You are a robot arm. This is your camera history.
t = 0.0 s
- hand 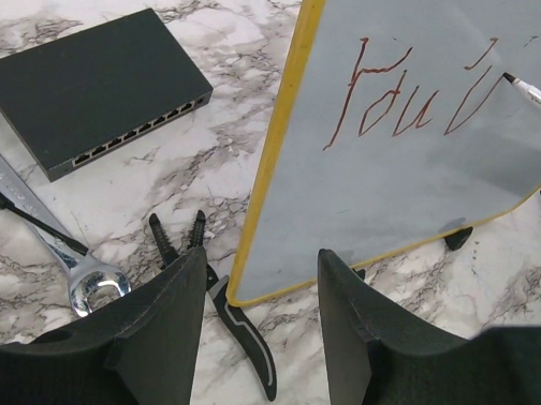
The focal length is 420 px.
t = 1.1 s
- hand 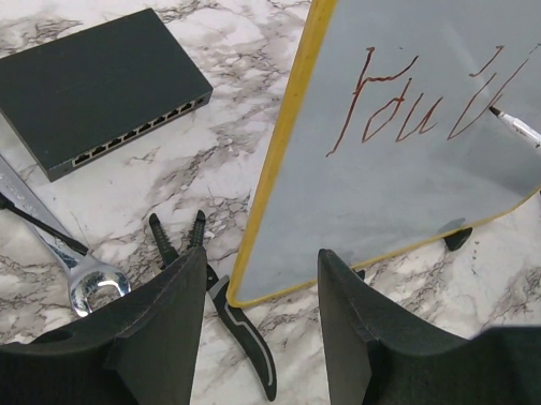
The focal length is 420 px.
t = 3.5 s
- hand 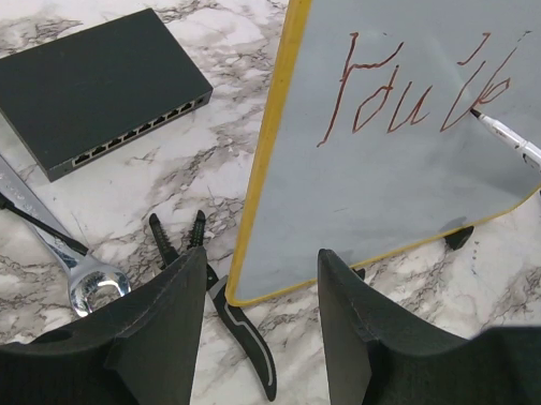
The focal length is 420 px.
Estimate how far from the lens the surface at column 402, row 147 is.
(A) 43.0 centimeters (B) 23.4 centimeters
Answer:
(B)
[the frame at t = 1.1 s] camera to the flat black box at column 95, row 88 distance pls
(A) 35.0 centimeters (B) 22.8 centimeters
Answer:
(A)
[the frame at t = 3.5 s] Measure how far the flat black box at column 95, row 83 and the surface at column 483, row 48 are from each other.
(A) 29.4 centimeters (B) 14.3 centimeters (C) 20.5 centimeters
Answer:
(A)
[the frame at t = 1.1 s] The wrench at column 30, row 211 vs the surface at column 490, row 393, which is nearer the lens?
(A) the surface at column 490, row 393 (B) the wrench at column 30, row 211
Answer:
(A)
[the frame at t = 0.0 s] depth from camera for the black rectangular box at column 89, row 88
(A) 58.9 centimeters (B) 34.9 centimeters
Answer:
(B)
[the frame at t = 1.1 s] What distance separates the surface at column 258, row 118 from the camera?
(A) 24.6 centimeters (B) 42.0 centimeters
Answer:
(B)
